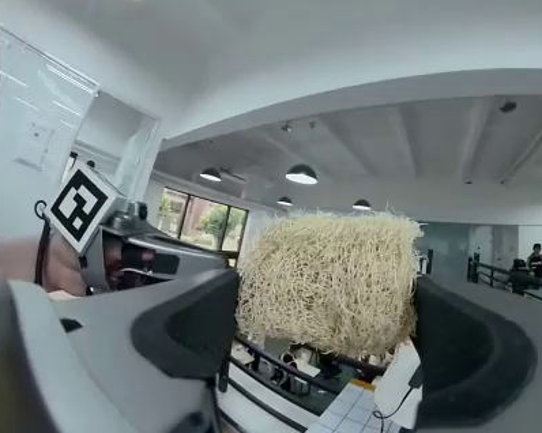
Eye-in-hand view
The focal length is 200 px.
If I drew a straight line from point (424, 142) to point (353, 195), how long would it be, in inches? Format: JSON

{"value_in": 118.9}

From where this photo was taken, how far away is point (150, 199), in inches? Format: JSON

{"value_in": 215.0}

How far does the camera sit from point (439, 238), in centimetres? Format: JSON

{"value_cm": 469.6}

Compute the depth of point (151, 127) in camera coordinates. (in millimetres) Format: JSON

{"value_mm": 2643}

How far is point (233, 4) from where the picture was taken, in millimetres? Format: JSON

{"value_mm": 1663}

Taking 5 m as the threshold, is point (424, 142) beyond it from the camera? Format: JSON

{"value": false}

